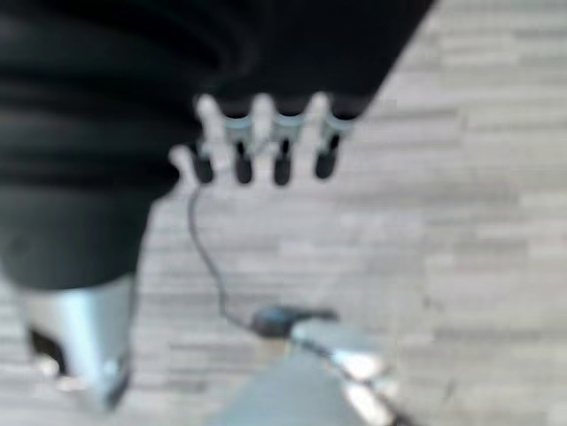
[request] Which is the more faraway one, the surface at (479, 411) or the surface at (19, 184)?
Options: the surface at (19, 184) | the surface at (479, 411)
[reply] the surface at (479, 411)
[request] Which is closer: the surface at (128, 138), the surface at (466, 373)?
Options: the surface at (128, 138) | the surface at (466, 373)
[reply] the surface at (128, 138)
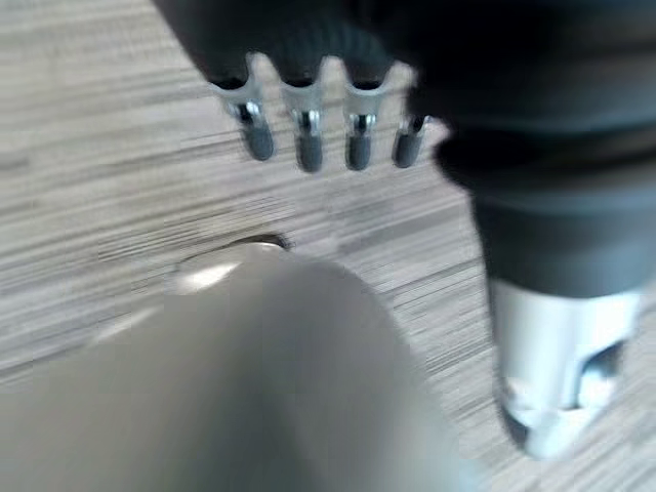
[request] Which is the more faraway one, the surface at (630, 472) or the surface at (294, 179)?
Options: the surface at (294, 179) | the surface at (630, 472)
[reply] the surface at (630, 472)
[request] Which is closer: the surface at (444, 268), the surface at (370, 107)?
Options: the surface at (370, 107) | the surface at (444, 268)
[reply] the surface at (370, 107)
